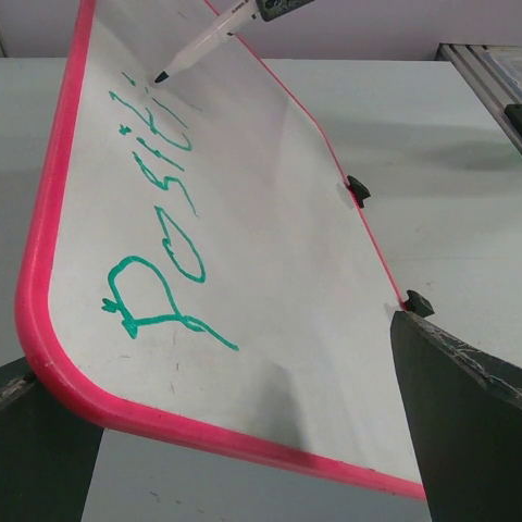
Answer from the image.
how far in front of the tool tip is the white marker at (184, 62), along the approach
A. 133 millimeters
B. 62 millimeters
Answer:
A
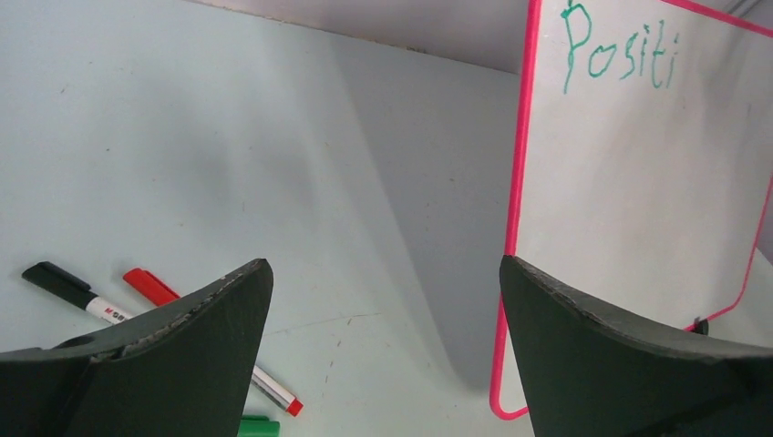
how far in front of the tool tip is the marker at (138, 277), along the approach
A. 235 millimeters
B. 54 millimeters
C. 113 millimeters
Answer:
B
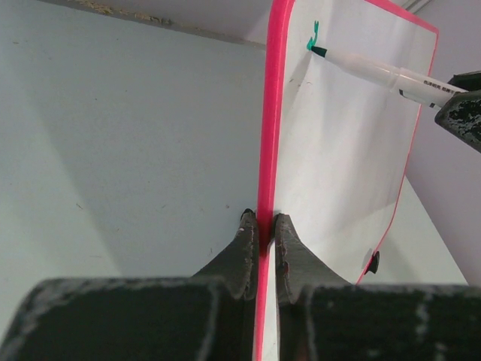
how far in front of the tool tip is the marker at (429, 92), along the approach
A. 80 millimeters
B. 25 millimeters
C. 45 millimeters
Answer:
B
